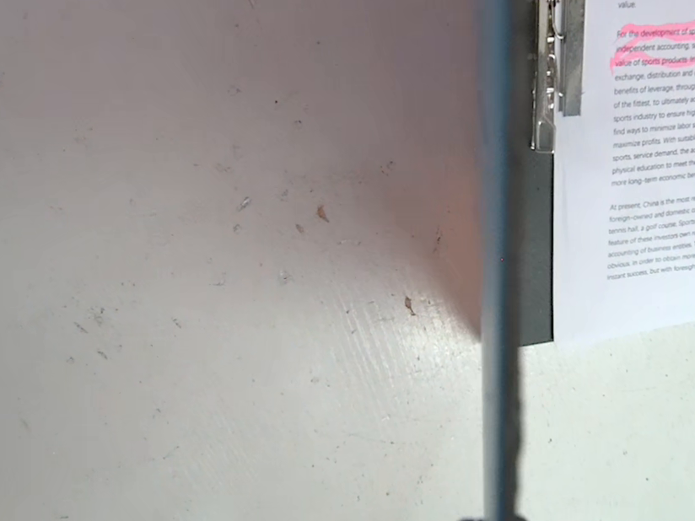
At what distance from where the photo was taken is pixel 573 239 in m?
0.29

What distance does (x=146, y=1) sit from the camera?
9.95 inches

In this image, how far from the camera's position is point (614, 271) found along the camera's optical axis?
0.971 ft

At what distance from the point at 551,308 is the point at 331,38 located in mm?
174

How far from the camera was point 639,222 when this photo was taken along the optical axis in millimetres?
286

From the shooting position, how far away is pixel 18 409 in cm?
30.9

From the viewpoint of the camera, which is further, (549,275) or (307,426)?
(307,426)

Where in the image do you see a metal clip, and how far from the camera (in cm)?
[555, 38], 25.5 cm

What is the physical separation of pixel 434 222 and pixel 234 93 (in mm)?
107

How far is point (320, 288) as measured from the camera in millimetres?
294

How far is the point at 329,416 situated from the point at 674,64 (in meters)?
0.25

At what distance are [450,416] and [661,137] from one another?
0.611ft

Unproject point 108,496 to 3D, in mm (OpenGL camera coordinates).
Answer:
(-115, -111, -327)

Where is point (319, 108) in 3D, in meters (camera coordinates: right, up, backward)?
(-0.010, 0.065, -0.266)

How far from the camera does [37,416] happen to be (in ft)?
1.02

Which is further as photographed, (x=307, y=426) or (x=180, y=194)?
(x=307, y=426)

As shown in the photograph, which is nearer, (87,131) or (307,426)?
(87,131)

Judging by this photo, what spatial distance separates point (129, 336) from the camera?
0.982 feet
